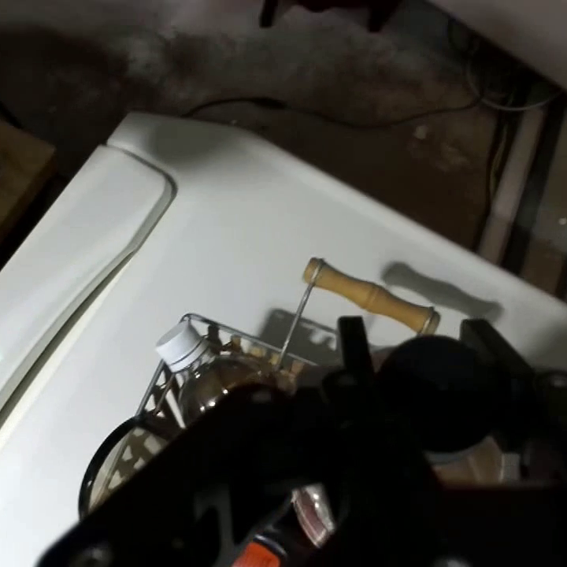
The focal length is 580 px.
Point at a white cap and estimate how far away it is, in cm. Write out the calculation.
Position in the image: (181, 345)
Opposite edges: (165, 360), (198, 332)
Size in the image = sqrt((198 - 165)^2 + (360 - 332)^2) = 43 px
Actual size ≈ 2.8 cm
Distance = focal length * actual size / size in the image = 580 * 2.8 / 43 = 37.8 cm
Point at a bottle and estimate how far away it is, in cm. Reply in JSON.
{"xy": [213, 368], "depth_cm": 38.3}
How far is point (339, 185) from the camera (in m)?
0.60
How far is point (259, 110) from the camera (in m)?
1.59
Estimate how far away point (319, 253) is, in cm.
56.9
